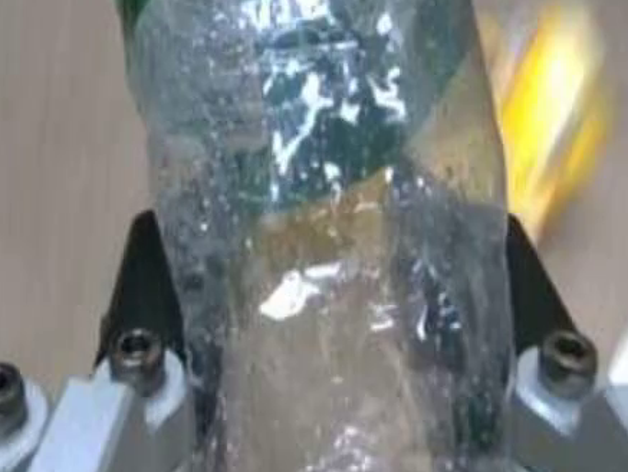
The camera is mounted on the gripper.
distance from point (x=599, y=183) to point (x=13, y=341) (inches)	10.4
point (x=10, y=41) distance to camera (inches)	10.0
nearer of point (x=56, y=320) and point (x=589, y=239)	point (x=56, y=320)
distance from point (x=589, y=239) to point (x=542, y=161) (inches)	1.5
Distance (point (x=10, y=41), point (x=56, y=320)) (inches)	4.2
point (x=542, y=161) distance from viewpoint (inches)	11.1
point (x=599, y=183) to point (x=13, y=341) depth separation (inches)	6.1
